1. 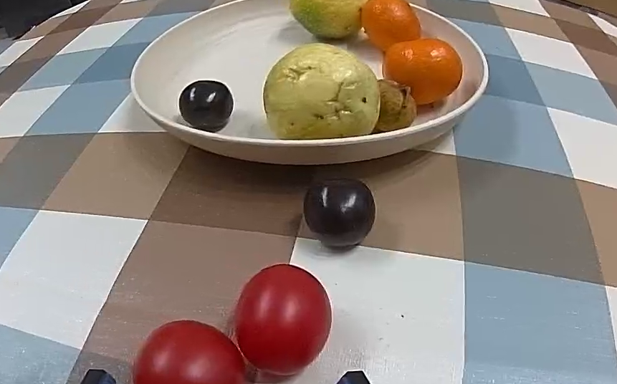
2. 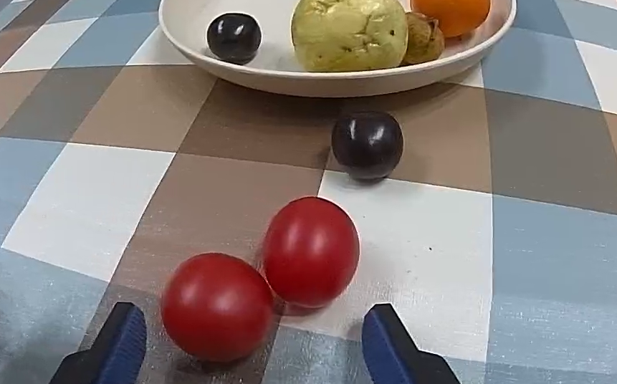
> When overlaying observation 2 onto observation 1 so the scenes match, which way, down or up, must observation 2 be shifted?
down
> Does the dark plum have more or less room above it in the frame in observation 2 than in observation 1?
less
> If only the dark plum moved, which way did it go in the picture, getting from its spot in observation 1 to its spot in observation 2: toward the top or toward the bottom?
toward the top
